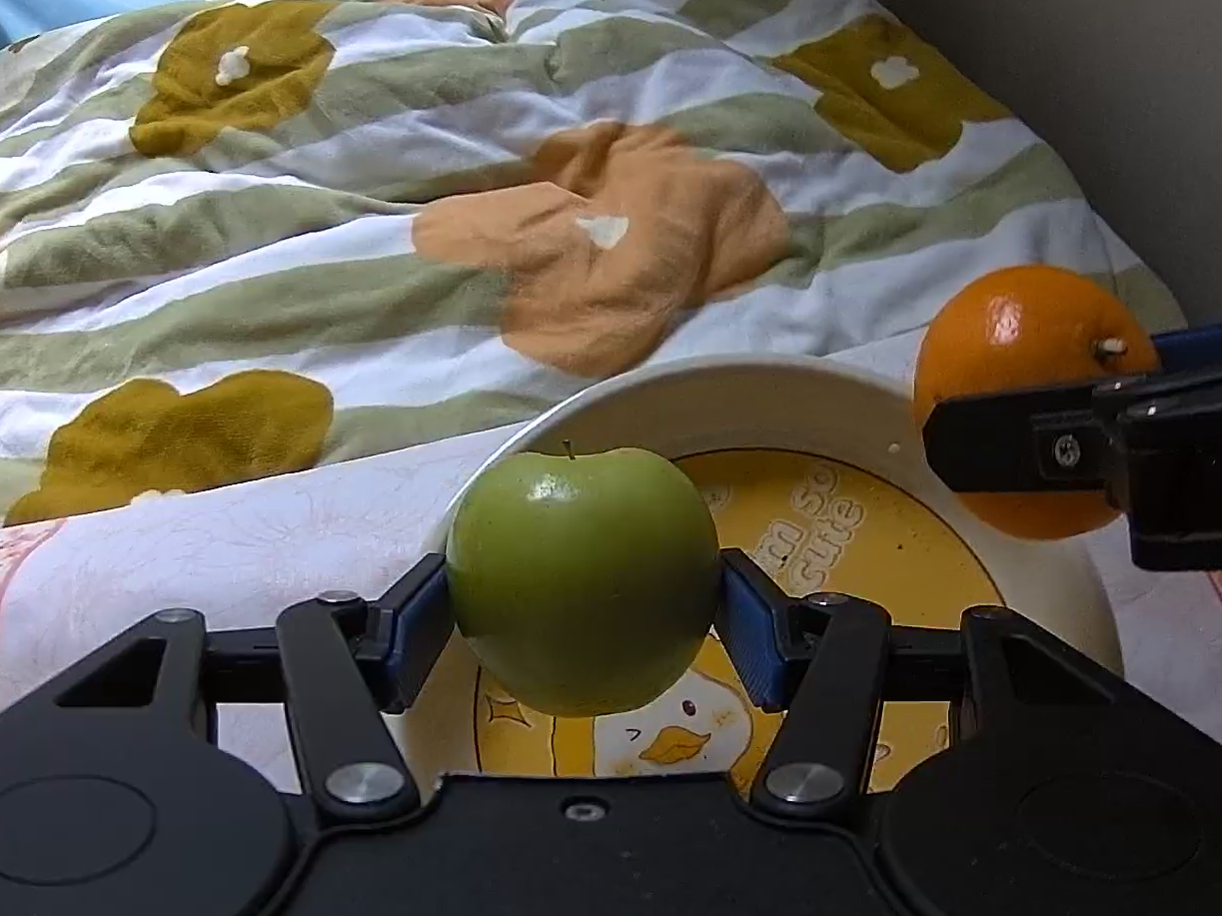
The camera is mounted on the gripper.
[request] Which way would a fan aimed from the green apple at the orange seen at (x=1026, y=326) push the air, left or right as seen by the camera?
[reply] Right.
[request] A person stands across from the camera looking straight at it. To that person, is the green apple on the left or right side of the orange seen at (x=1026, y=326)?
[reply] Right.
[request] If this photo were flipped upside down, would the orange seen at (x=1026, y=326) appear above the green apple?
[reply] No.
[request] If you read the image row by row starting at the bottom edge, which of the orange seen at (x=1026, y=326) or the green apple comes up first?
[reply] The green apple.
